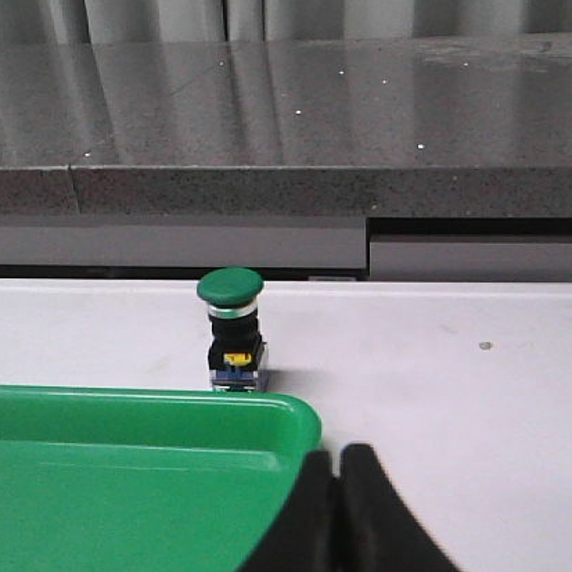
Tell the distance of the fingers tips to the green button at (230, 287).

11.1 inches

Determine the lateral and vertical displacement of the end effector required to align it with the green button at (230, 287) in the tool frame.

left by 2.5 inches; down by 2.0 inches

